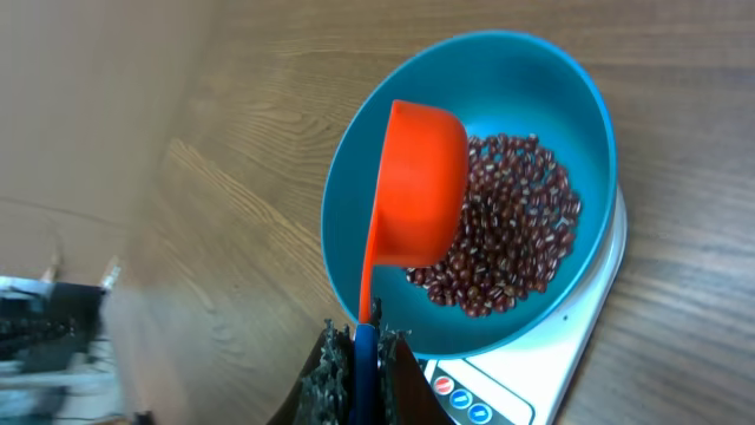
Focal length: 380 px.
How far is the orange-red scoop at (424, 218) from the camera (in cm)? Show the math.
True size ~ 3.3 cm
Edges: (373, 210), (457, 224)
Size in pixels = sqrt((457 - 373)**2 + (224 - 210)**2) = 85 px
Distance from the camera = focal length * true size / size in pixels = 380 * 3.3 / 85 = 14.8 cm
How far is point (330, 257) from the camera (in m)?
0.238
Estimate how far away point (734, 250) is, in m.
0.191
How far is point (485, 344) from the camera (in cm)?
16.8
